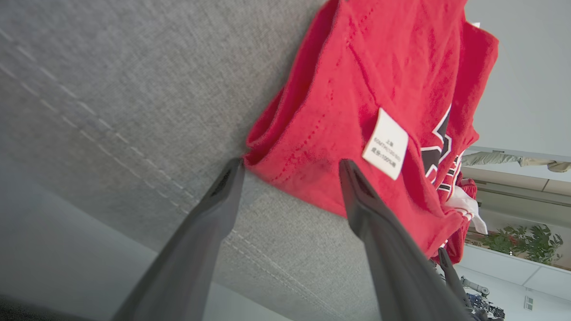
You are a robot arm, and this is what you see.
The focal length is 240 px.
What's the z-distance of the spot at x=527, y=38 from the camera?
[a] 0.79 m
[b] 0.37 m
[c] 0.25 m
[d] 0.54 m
[d]
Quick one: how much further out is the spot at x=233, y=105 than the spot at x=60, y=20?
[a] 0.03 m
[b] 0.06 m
[a]
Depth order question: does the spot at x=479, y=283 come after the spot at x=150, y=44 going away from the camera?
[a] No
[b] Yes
[b]
